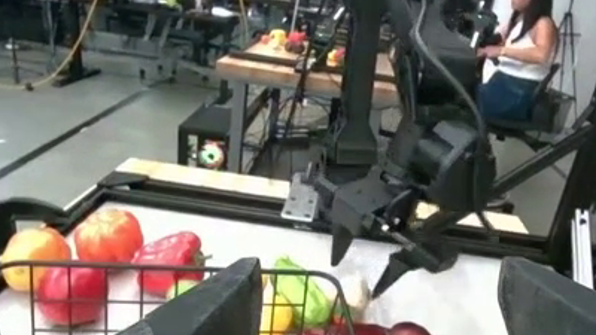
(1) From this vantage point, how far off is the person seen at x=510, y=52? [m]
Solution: 2.44 m.
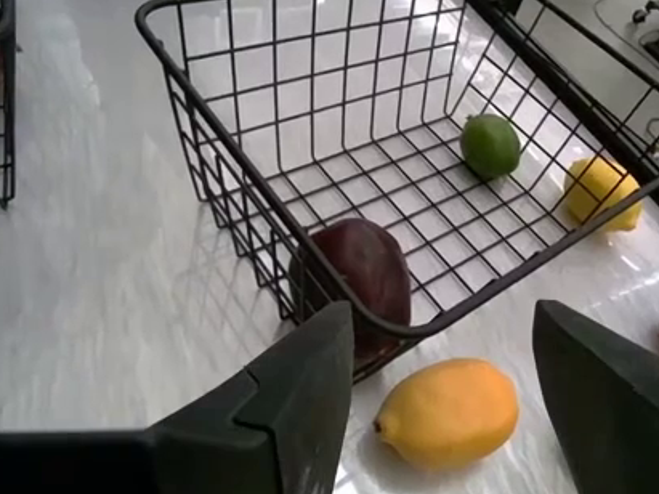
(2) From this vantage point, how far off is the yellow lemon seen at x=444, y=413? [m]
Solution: 0.26 m.
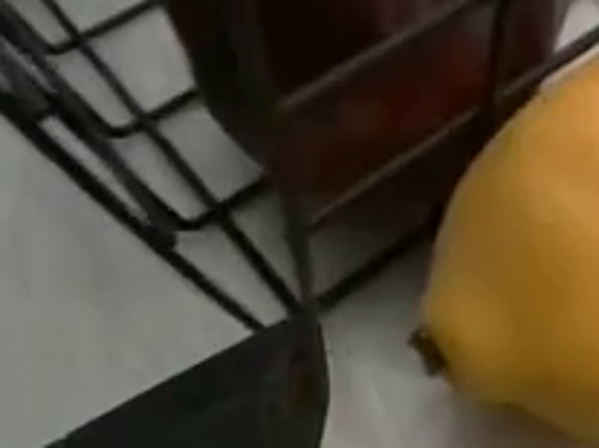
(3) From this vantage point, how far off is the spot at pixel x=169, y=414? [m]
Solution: 0.08 m.
